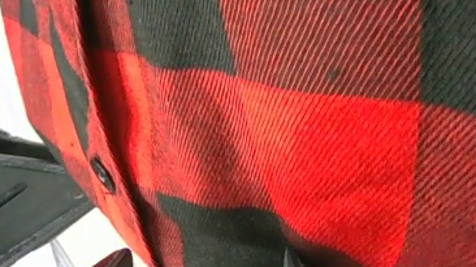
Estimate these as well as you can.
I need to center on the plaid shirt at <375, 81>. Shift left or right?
right
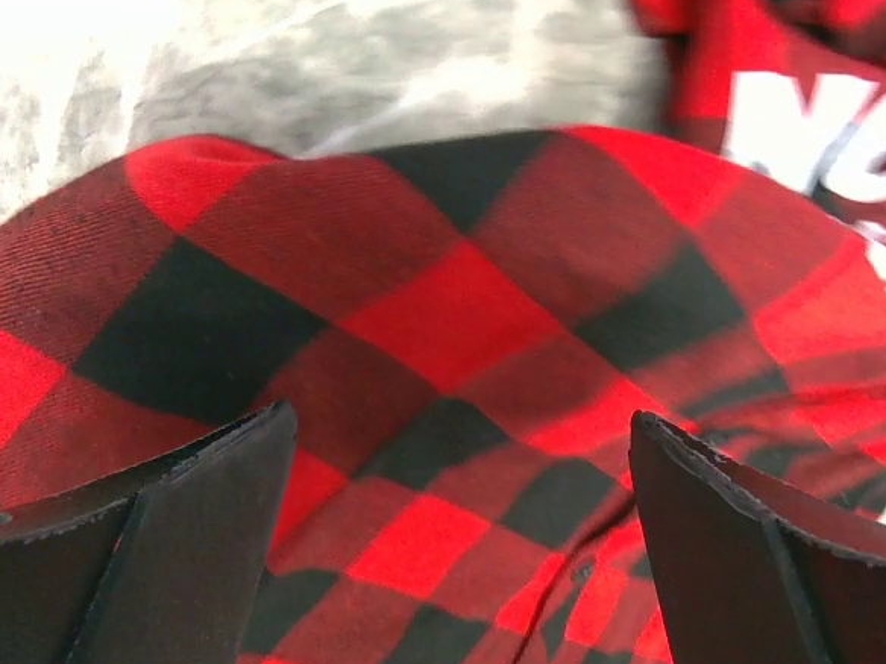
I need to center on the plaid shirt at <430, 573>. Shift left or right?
left
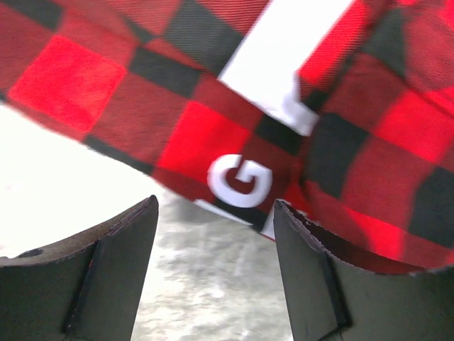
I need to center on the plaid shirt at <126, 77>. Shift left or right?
left
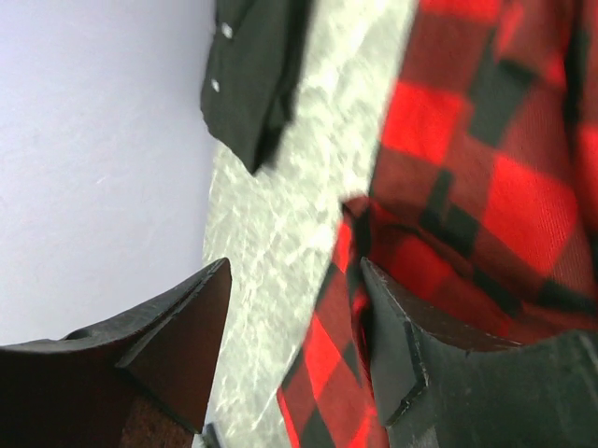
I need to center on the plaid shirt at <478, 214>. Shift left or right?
right
